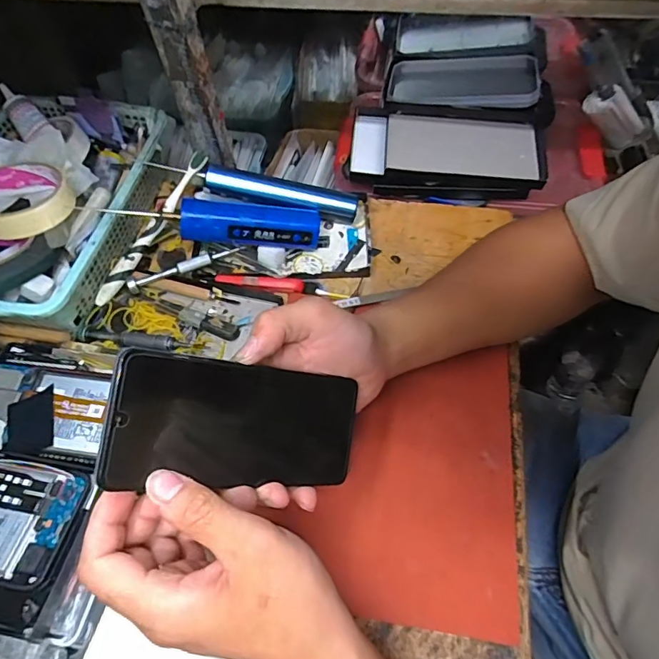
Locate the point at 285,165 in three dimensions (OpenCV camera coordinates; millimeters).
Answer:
(-64, -236, 681)

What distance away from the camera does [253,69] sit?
0.818 m

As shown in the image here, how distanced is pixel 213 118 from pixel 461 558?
1.390 feet

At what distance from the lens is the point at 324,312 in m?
0.298

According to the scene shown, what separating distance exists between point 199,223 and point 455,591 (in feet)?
1.187

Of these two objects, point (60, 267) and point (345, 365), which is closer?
point (345, 365)

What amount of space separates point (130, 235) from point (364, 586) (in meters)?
0.394

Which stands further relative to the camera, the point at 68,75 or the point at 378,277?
the point at 68,75

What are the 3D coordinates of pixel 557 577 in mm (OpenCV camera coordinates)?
(218, 237, 455)

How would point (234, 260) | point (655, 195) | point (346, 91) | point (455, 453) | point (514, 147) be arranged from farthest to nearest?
point (346, 91) → point (514, 147) → point (234, 260) → point (455, 453) → point (655, 195)

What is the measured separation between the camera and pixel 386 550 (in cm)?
33.9

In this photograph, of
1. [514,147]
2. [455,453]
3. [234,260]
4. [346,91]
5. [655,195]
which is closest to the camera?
[655,195]

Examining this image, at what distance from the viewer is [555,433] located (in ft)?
1.689

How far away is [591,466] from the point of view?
1.603 feet

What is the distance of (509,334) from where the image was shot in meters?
0.393

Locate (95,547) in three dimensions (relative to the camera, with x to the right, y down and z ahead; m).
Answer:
(-0.111, 0.104, 0.226)

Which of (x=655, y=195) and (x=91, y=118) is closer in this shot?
(x=655, y=195)

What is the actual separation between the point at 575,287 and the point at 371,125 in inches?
12.20

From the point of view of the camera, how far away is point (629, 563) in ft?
1.185

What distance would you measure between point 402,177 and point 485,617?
1.335 ft

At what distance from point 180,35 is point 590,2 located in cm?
30.0

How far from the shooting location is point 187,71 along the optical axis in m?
0.394

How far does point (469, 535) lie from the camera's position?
0.345 meters
